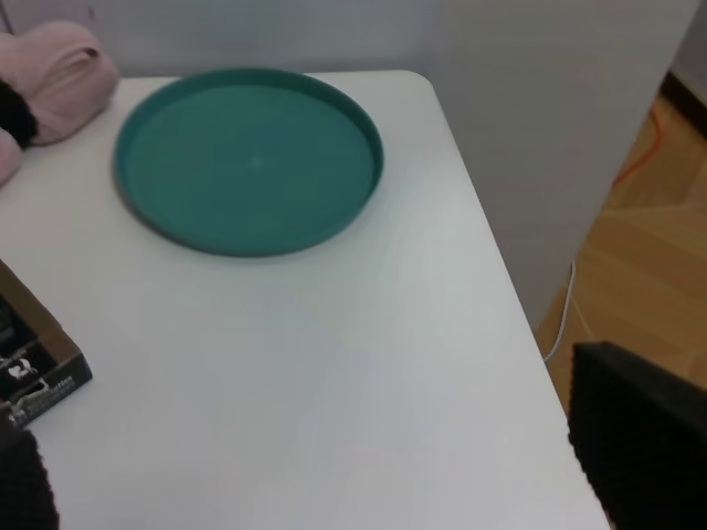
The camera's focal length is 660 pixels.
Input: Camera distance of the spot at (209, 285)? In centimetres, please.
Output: About 43.3cm.
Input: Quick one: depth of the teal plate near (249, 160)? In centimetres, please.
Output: 50.7cm, roughly.
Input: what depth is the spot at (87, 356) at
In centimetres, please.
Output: Depth: 39.3cm.
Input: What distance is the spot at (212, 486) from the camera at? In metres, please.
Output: About 0.351m from the camera.
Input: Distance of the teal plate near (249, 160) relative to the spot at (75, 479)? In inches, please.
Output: Straight line: 10.1in.
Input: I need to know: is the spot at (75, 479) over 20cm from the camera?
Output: yep
